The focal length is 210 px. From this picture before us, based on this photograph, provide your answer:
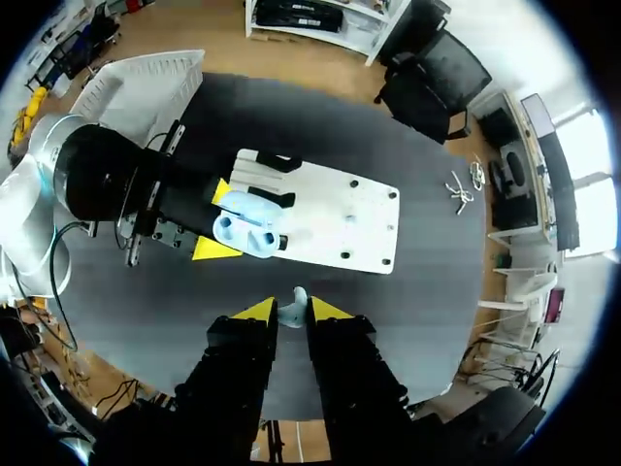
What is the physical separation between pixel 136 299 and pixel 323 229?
34.6 centimetres

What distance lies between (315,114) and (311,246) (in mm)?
252

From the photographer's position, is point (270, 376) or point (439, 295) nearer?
point (270, 376)

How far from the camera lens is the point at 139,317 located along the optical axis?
25.0 cm

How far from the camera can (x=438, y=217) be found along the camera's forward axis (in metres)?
0.379

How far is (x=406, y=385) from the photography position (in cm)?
32.0

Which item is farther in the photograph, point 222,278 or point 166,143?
point 222,278

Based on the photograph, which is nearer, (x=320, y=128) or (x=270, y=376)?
(x=270, y=376)

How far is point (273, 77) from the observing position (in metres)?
1.192

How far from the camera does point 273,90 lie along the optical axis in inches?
13.73

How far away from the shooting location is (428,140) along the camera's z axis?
40.8 centimetres

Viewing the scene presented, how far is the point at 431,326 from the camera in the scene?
0.346m

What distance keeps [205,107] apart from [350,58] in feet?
5.824

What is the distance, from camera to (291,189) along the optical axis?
12.54 inches

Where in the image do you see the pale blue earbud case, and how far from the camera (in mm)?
(245, 226), 141 mm

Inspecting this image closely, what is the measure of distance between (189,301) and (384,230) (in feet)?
1.136

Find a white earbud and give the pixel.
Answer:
(295, 313)

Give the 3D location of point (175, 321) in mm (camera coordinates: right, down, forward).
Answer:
(-203, 156, 265)

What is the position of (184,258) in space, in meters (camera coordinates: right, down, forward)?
(-0.178, 0.050, 0.282)
